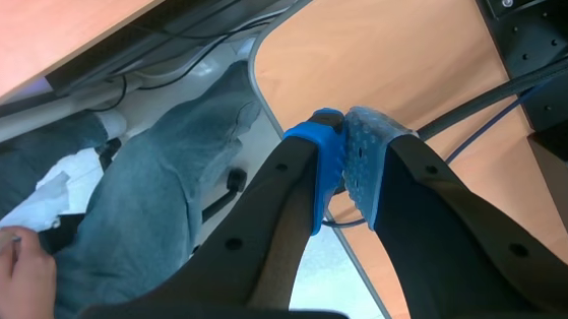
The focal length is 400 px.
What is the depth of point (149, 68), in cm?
119.5
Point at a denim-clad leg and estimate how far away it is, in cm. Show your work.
Pixel: (138, 230)
Edges: (107, 169), (199, 225)
Apparent size = sqrt((199 - 107)^2 + (225 - 169)^2) = 108 px
Physical size: about 20.2 cm
Depth = focal length * physical size / apparent size = 400 * 20.2 / 108 = 74.8 cm
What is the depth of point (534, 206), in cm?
45.0
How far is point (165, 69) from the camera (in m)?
1.20
